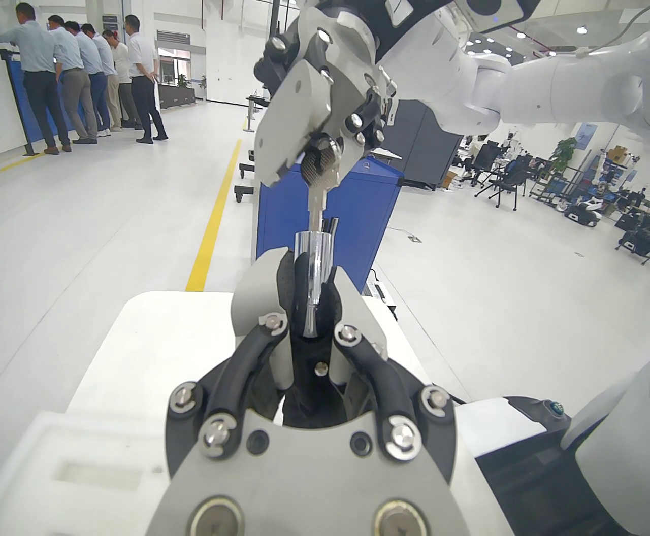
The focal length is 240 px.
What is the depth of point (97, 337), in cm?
106.0
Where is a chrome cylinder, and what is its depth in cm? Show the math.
Location: (317, 244)
Edge pixels: (310, 337), (314, 231)
Size in the image = √((314 − 310)² + (337 − 231)²) = 106 px
Real size ≈ 4.9 cm
Depth = focal length × real size / size in the image = 240 × 4.9 / 106 = 11.1 cm
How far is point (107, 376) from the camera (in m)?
0.369
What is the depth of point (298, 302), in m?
0.111
